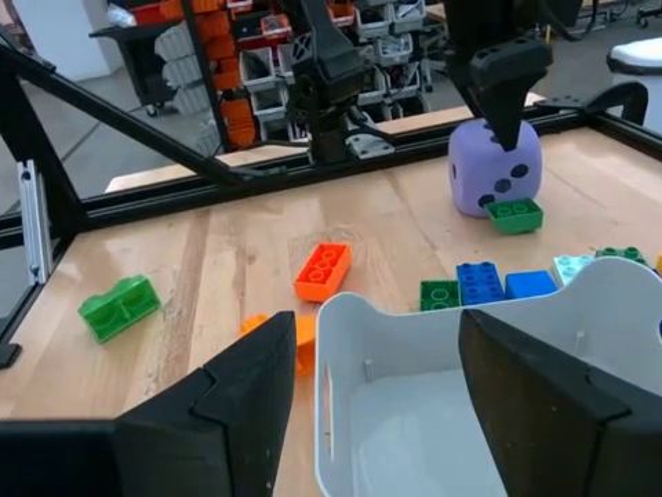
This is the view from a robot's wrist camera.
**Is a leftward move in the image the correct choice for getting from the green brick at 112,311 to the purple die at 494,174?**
no

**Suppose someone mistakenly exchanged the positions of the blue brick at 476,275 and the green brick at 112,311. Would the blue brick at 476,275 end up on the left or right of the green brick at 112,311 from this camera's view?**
left

